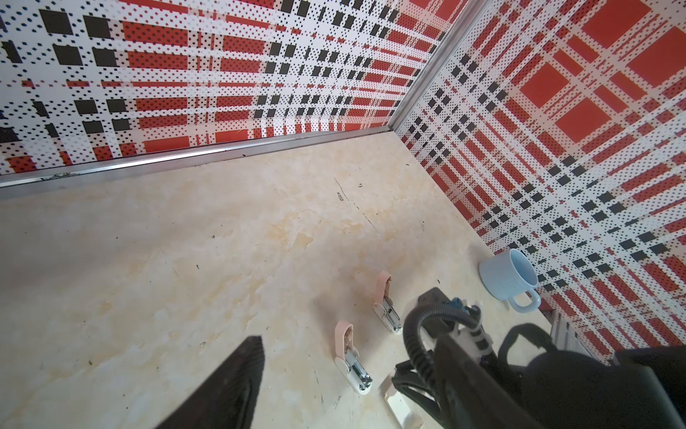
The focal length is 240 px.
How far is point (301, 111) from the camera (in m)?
0.59
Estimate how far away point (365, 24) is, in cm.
49.4
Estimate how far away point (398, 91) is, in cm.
75.9
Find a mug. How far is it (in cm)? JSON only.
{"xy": [506, 271], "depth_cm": 57.1}
